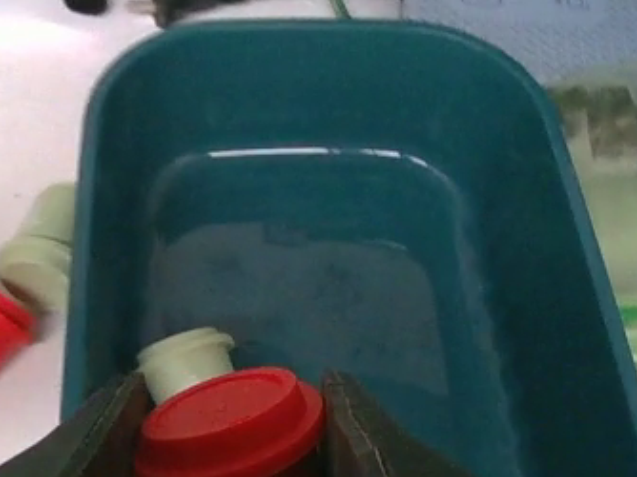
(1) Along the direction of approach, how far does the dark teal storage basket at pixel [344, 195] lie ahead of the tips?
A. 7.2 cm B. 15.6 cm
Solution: B
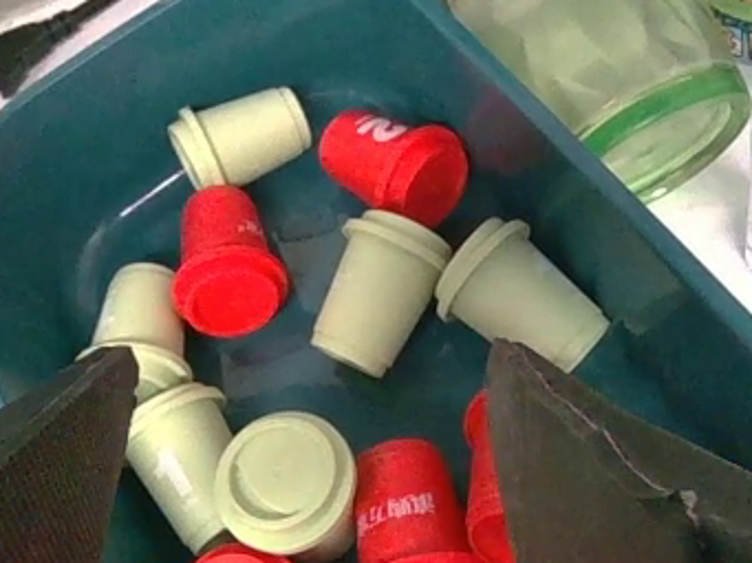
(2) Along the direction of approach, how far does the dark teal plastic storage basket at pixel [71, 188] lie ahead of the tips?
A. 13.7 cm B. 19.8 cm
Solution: A
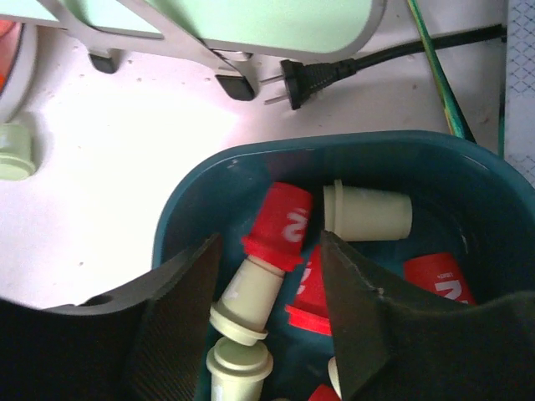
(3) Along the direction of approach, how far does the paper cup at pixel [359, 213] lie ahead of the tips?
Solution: 1.8 cm.
